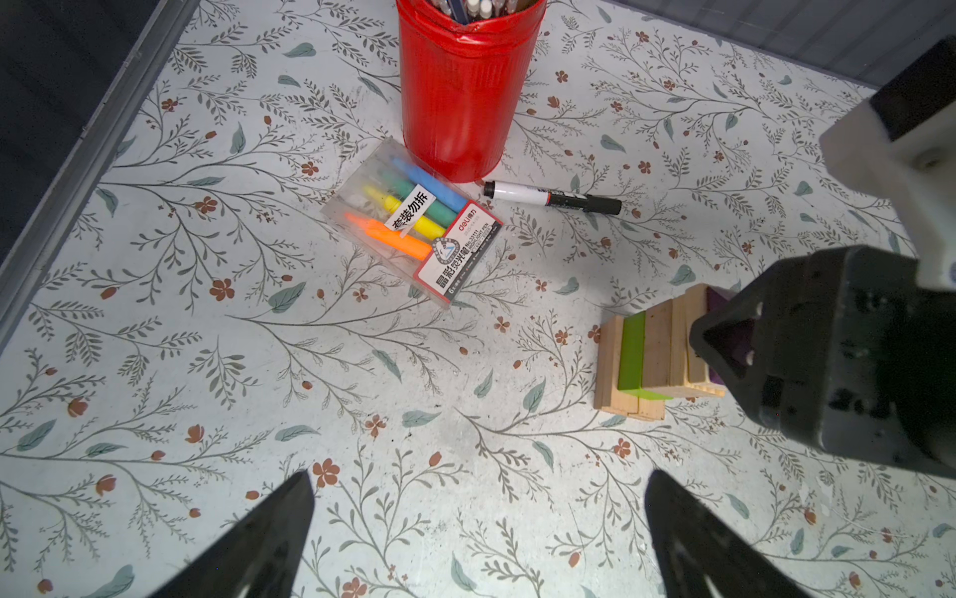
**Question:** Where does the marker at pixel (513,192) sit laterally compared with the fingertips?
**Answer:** Should be 3.8 centimeters right.

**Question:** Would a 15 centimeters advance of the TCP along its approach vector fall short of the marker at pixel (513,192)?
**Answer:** Yes.

